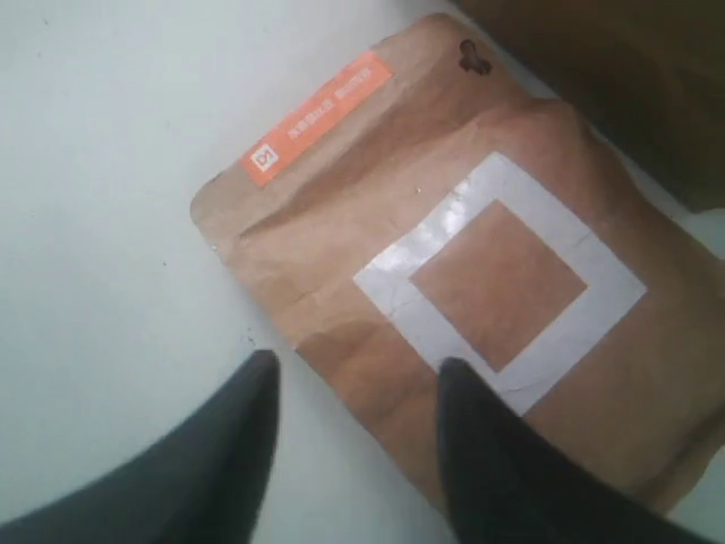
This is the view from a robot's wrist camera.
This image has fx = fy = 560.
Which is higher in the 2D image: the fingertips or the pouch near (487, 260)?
the pouch near (487, 260)
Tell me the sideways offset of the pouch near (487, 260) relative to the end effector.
right 4.1 cm
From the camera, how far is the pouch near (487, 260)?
roughly 17.4 cm
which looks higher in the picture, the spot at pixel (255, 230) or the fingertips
the spot at pixel (255, 230)
